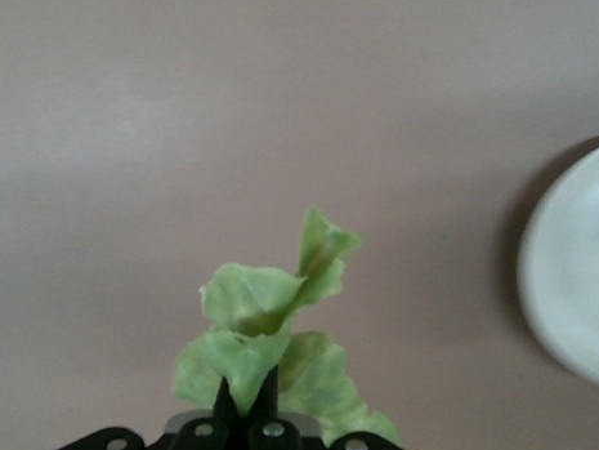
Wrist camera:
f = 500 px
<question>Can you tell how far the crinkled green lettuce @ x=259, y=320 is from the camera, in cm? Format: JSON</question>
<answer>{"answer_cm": 14.6}</answer>
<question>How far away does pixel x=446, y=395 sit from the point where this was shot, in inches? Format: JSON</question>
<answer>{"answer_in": 16.6}</answer>
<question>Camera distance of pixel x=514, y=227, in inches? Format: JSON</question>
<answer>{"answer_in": 15.3}</answer>
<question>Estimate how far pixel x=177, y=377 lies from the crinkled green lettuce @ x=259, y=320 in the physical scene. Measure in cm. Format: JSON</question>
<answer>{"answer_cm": 3.1}</answer>
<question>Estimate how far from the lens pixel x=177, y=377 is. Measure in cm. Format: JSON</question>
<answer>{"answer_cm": 15.0}</answer>
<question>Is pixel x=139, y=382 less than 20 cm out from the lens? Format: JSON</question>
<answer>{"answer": false}</answer>
